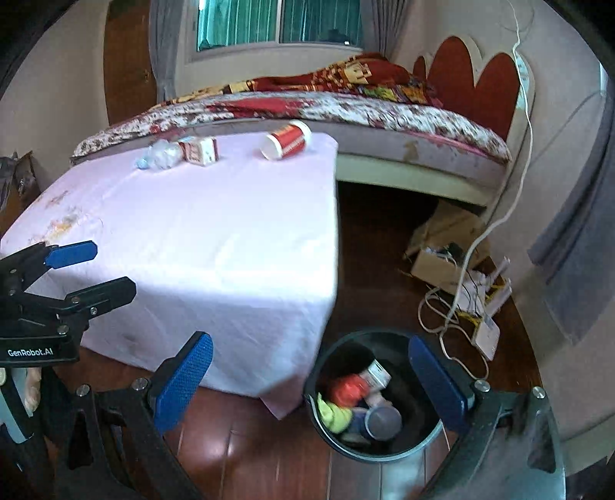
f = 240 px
What's the camera depth reading for pixel (133, 145)? (in centimeters) 62
Measure how far the red paper cup seen at (286, 140) and pixel (311, 339) are from each other. (in centimeters) 34
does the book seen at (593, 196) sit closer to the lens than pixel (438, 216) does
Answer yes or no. not found
Can the camera see the cardboard box right now? Answer yes or no. yes
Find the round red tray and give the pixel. not in view
